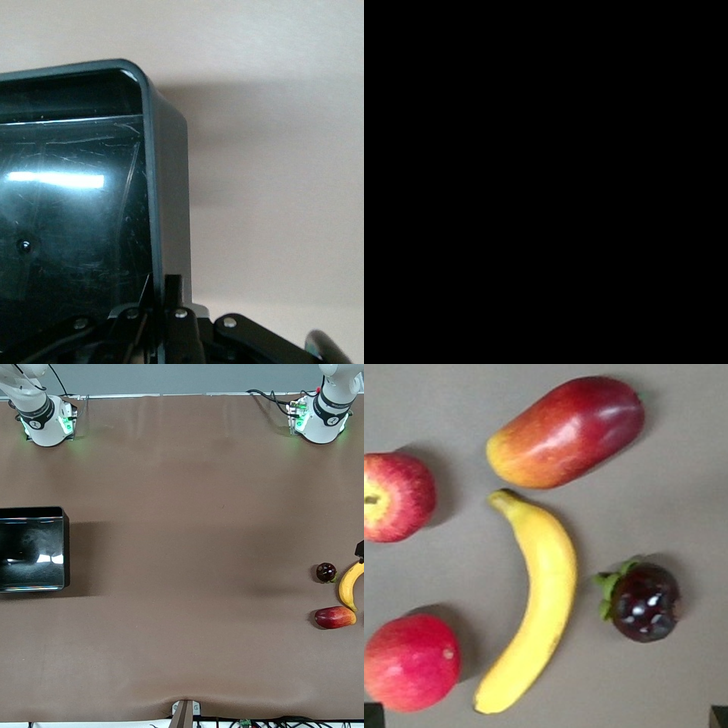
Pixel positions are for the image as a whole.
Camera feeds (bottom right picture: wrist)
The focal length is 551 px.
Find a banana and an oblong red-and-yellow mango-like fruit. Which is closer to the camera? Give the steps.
Banana: pixel (531, 606), depth ≈ 44.0 cm
Oblong red-and-yellow mango-like fruit: pixel (566, 431), depth ≈ 38.8 cm
Compare the depths: 38.8 < 44.0
Answer: oblong red-and-yellow mango-like fruit
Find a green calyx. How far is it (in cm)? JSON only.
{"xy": [609, 585], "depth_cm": 43.2}
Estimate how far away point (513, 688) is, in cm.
45.6
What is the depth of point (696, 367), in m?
0.423
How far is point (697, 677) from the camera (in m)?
0.473
